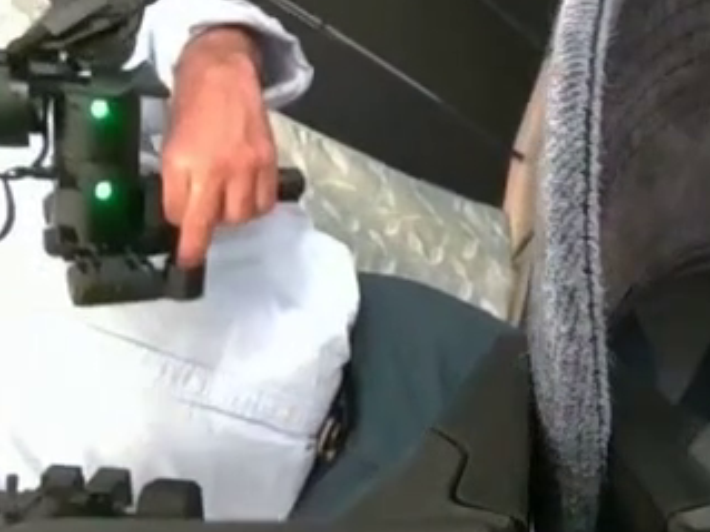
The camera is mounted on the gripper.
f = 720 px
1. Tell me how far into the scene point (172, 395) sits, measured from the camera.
~75.0 cm
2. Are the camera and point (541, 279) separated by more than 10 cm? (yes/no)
no
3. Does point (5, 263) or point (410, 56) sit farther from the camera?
point (410, 56)
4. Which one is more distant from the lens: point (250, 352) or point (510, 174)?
point (510, 174)
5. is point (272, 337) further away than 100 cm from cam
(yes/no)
no
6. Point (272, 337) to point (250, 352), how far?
~2.8 cm
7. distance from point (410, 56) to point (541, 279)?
~280.2 cm
